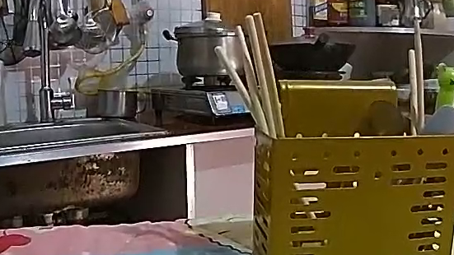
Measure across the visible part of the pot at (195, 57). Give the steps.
Actual size ≈ 17.9 cm
Opposite edges: (196, 22), (218, 78)
Size in the image = sqrt((218 - 196)^2 + (78 - 22)^2) = 60 px
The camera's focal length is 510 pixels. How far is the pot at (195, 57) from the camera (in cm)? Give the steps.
Depth = focal length * actual size / size in the image = 510 * 17.9 / 60 = 152.2 cm
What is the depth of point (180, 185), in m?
1.30
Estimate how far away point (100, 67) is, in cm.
168.0
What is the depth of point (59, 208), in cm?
121.6
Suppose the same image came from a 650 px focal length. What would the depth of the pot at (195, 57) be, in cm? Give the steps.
Depth = focal length * actual size / size in the image = 650 * 17.9 / 60 = 193.9 cm
